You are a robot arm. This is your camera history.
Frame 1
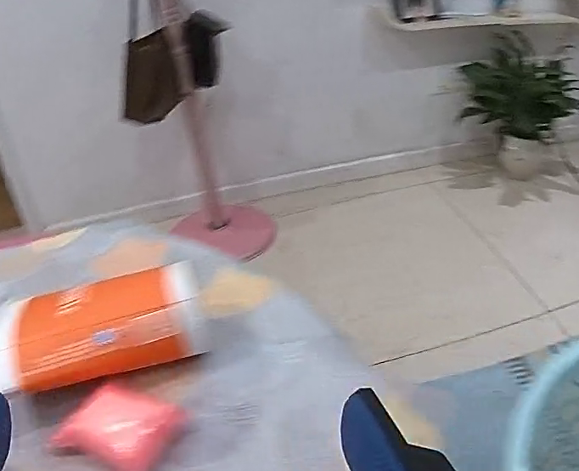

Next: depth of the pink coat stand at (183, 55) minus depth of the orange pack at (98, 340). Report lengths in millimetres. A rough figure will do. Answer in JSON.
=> {"answer_mm": 1153}
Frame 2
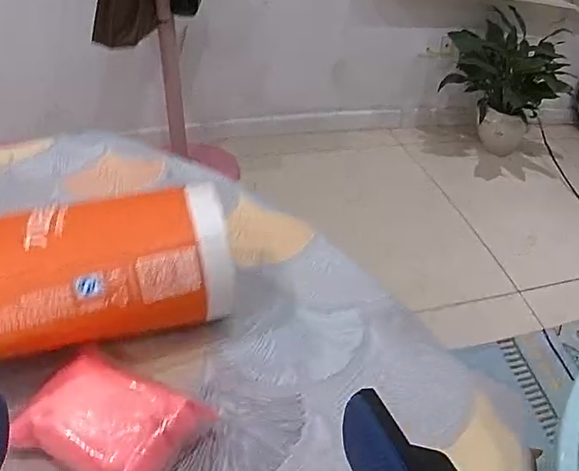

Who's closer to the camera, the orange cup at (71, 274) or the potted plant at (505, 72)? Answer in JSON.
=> {"answer": "orange cup"}
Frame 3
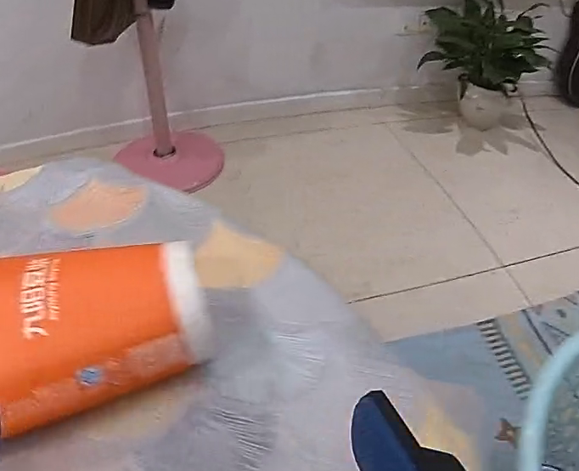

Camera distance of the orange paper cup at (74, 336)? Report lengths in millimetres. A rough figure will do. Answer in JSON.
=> {"answer_mm": 180}
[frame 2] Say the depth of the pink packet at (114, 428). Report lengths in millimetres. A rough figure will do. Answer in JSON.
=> {"answer_mm": 138}
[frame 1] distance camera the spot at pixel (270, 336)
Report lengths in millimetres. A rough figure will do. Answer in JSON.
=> {"answer_mm": 295}
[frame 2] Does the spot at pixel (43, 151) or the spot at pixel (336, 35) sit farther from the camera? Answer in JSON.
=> {"answer": "spot at pixel (336, 35)"}
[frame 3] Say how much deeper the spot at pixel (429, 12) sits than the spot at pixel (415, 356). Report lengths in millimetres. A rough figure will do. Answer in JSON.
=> {"answer_mm": 1124}
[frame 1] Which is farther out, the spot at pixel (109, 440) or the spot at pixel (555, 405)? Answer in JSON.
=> {"answer": "spot at pixel (555, 405)"}
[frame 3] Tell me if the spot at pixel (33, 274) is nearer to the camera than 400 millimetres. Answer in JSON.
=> {"answer": true}
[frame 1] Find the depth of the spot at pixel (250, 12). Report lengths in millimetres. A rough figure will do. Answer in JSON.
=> {"answer_mm": 1627}
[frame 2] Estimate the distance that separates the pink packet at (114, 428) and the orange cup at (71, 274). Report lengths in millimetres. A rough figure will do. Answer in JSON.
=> {"answer_mm": 52}
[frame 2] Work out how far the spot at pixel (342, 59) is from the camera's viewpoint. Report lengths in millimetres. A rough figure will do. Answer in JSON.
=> {"answer_mm": 1775}
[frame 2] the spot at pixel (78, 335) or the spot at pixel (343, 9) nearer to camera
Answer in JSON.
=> {"answer": "spot at pixel (78, 335)"}
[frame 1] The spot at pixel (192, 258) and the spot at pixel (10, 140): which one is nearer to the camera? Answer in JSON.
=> {"answer": "spot at pixel (192, 258)"}
